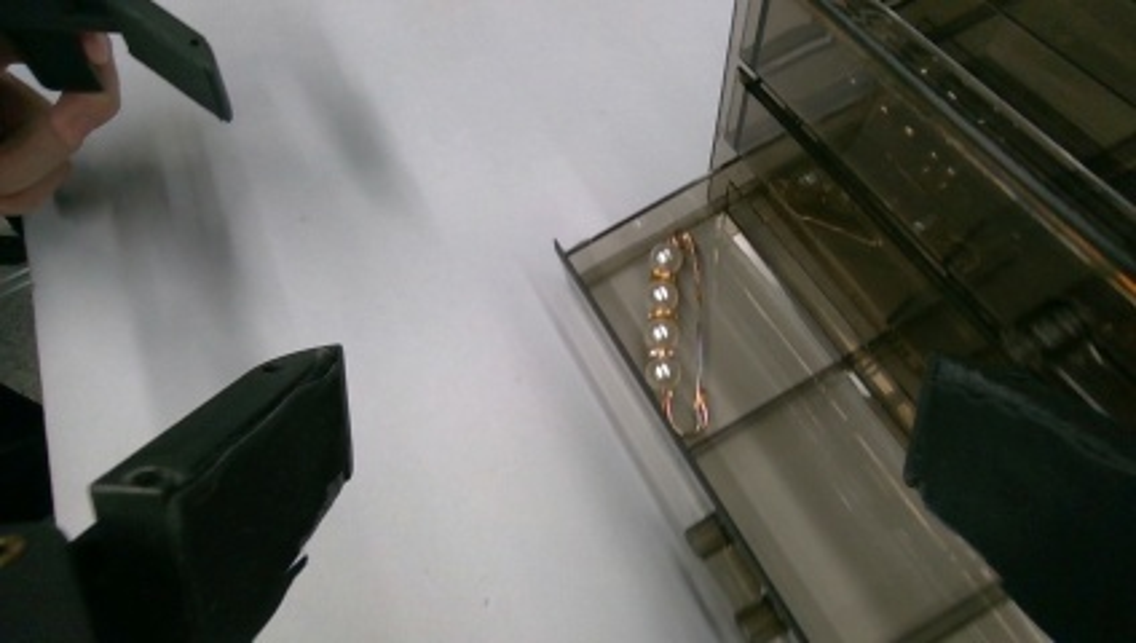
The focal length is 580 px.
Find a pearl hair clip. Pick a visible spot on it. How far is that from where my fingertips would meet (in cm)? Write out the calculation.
Where the fingertips would meet: pixel (612, 366), depth ≈ 11.2 cm
Pearl hair clip: pixel (676, 253), depth ≈ 21.4 cm
Ahead = object depth - fingertip depth = 21.4 - 11.2 = 10.2 cm
Right of the fingertips ≈ 3.2 cm
Down from the fingertips ≈ -3.4 cm
Distance = √(ahead² + right² + down²) = √(10.2² + 3.2² + (-3.4)²) = 11.2 cm
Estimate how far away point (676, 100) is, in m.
0.251
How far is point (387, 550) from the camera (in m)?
0.192
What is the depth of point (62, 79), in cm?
19.9
